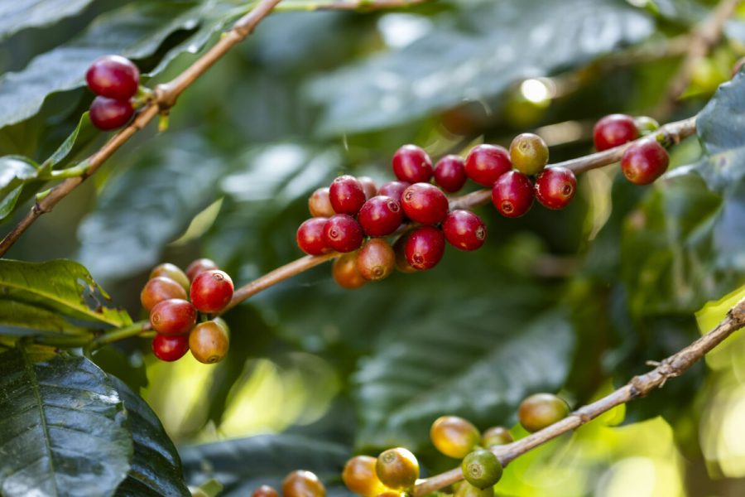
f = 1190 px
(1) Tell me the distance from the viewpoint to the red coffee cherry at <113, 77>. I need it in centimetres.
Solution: ~34.5 cm
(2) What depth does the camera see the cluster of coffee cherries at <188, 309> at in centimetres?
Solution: ~32.9 cm
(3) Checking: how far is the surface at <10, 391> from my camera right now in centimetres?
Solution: ~31.7 cm
